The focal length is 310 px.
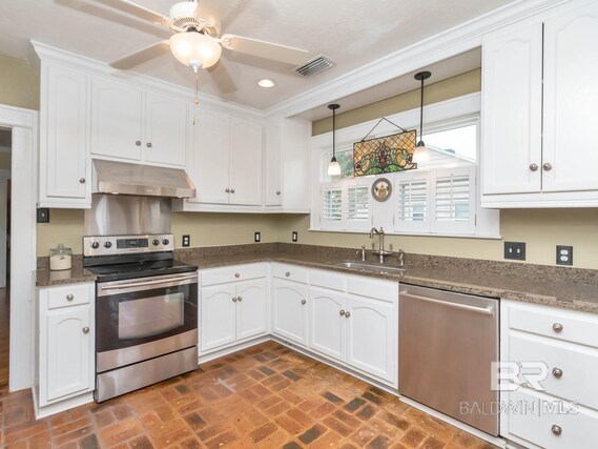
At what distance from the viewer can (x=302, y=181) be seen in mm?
3590

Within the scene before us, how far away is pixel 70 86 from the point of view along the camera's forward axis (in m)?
2.30

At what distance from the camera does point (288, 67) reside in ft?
8.20

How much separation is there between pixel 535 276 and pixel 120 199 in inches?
129

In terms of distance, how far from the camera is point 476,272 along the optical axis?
93.2 inches

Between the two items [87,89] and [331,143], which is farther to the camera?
[331,143]

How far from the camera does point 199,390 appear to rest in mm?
2338

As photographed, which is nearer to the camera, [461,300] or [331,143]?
[461,300]

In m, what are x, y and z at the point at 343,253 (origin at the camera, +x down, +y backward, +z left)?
(0.31, -3.29, -0.45)

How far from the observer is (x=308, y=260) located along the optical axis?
300 cm

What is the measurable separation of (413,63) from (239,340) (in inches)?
109

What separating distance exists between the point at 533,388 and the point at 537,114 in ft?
4.90

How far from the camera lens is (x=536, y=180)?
1.84 m

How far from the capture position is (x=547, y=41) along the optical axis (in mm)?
1793

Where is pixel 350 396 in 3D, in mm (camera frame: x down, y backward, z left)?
(1244, -2281, -367)

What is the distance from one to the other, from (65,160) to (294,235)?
2.38 m

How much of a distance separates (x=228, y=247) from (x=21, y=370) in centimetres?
200

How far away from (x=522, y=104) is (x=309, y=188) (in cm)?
215

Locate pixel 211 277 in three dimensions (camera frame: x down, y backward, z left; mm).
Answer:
(475, -2802, 790)

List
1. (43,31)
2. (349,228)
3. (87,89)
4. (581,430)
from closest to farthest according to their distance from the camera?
(581,430) < (43,31) < (87,89) < (349,228)

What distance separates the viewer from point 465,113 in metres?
2.45

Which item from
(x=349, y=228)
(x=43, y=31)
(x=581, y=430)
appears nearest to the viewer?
(x=581, y=430)
